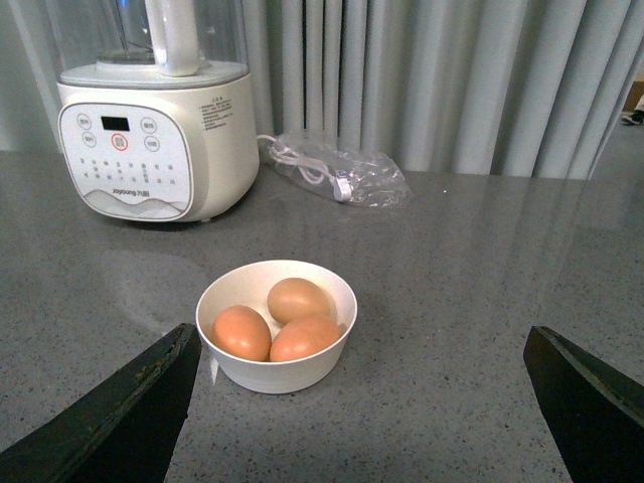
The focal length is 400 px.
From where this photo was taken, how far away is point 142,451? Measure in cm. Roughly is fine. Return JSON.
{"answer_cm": 8}
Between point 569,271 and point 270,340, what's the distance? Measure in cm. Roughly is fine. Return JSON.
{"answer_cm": 34}
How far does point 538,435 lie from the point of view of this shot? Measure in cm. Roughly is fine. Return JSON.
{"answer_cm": 26}
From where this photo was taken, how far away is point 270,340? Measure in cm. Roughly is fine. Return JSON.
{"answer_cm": 30}
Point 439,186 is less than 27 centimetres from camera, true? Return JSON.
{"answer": false}
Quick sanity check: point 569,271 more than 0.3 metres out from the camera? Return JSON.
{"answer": true}
